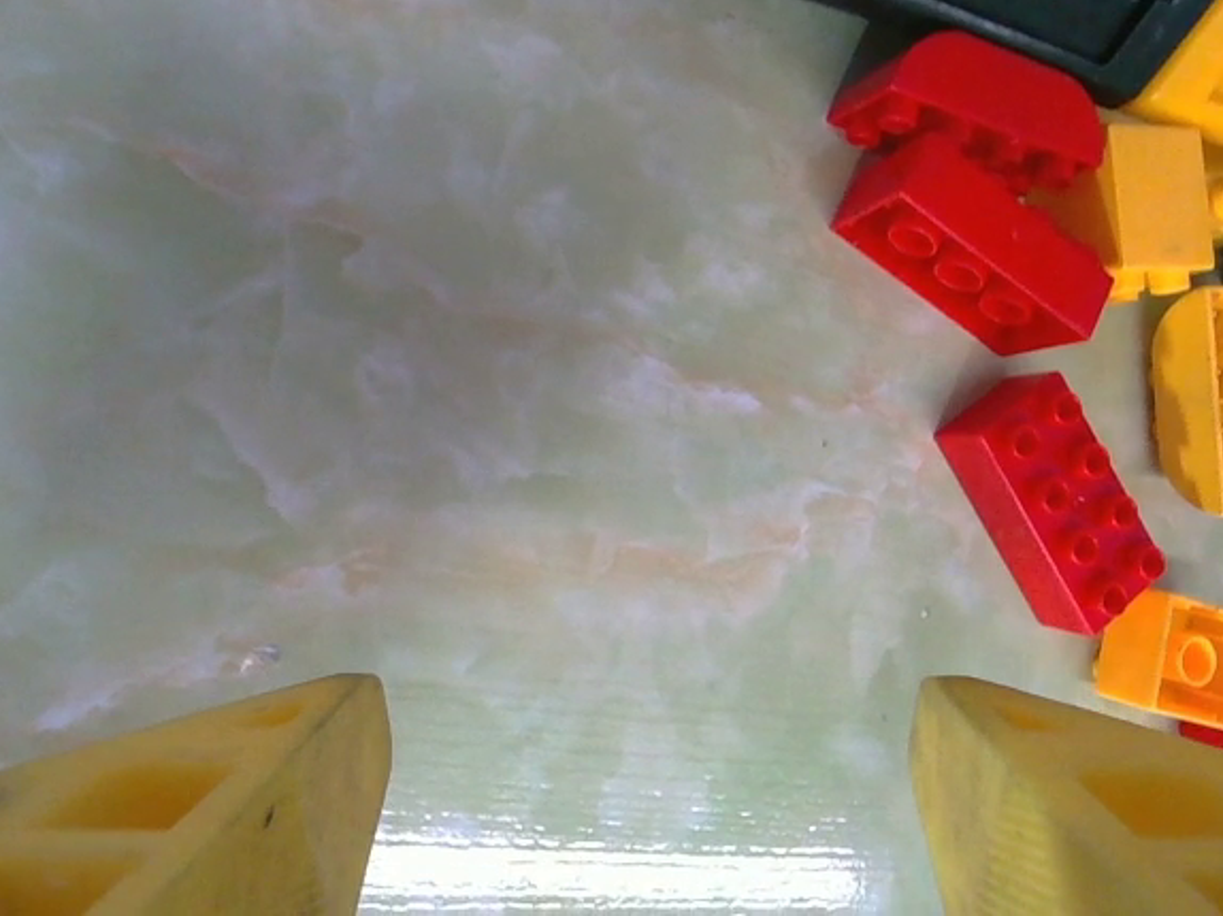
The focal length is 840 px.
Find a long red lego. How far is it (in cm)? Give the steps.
Location: (1030, 463)
Opposite edges: (991, 391), (1116, 614)
Size in pixels = √((1116 − 991)² + (614 − 391)²) = 256 px
True size ≈ 6.6 cm
Distance = focal length × true size ÷ size in pixels = 840 × 6.6 ÷ 256 = 21.7 cm
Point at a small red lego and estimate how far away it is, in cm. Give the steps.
Location: (1015, 116)
Opposite edges: (868, 77), (1102, 145)
Size in pixels = √((1102 − 868)² + (145 − 77)²) = 244 px
True size ≈ 6.3 cm
Distance = focal length × true size ÷ size in pixels = 840 × 6.3 ÷ 244 = 21.7 cm
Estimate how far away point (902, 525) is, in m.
0.223
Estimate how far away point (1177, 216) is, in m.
0.218
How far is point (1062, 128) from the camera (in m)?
0.207
